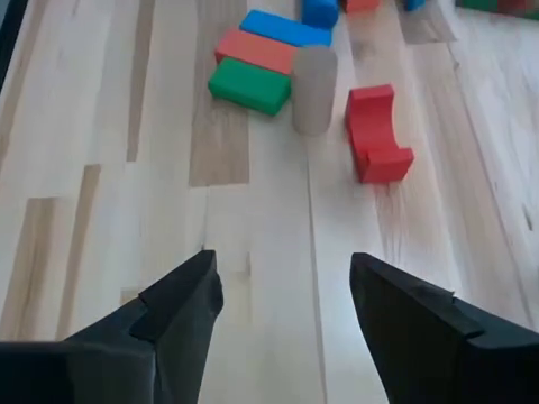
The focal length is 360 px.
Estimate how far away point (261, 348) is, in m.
0.225
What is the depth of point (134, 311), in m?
0.069
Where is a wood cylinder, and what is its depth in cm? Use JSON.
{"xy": [314, 72], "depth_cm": 22.4}
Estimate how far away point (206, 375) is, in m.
0.222
